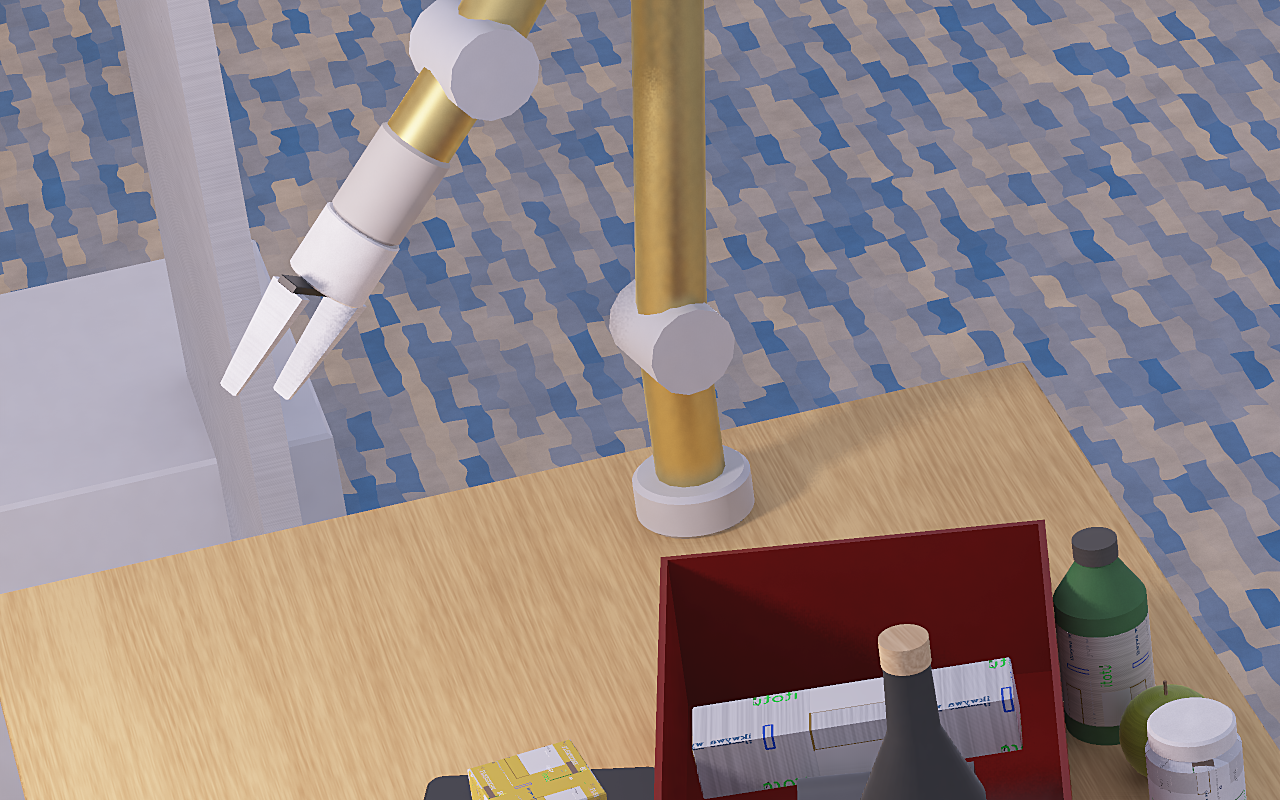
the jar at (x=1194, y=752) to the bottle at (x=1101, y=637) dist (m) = 0.17
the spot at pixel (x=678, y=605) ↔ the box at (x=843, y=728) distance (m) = 0.26
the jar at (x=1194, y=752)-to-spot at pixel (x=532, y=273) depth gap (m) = 2.40
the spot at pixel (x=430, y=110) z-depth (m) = 3.62
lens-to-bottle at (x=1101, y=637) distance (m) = 3.52
